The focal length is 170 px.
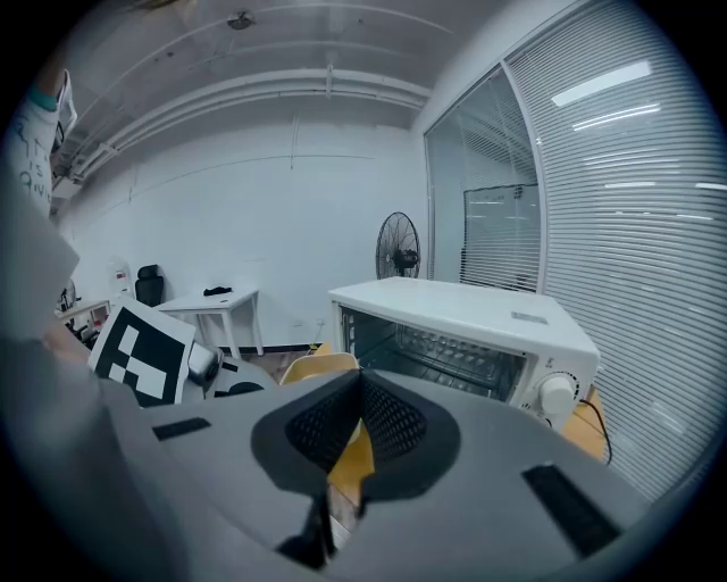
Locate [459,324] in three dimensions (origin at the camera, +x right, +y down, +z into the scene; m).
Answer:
(0.108, 0.045, 0.180)

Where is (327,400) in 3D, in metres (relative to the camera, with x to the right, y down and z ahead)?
(-0.017, 0.053, 0.070)

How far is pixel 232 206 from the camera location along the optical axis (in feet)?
4.801

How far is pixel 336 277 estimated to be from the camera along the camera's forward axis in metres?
1.807

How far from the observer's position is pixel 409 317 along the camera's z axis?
22.4 cm

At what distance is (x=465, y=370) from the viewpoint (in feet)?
1.327

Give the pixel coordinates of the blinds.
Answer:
(637, 115)

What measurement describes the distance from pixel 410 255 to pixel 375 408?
1458mm

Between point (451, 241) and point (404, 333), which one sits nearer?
point (404, 333)

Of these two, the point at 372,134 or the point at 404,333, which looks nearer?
the point at 404,333

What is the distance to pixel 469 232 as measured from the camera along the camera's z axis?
1190 millimetres

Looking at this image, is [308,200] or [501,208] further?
[308,200]

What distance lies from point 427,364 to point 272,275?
1.710m

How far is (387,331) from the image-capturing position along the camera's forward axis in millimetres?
489

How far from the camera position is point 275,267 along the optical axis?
5.460ft

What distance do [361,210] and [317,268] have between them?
77.4 cm

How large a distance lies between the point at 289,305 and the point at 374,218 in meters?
1.307

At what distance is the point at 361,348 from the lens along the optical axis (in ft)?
1.339
